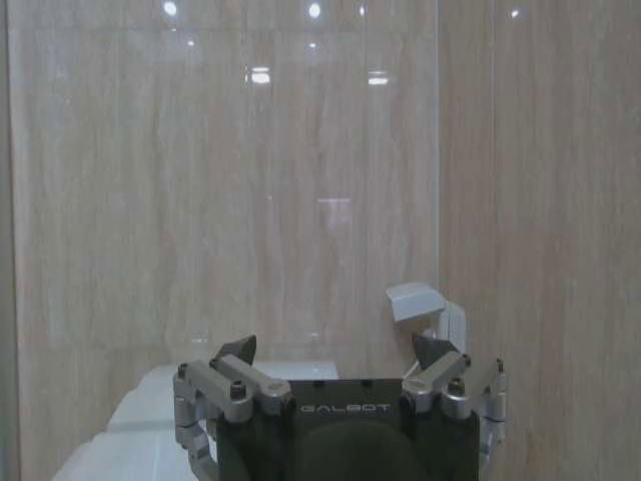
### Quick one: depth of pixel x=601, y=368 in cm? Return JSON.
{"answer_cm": 36.0}

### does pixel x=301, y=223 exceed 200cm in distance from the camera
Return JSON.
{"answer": false}

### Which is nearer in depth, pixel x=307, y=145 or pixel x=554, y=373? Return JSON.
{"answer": "pixel x=554, y=373"}

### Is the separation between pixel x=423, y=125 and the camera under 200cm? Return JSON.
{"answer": true}

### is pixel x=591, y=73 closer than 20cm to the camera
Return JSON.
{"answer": false}

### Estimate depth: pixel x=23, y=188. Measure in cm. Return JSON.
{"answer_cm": 77.7}

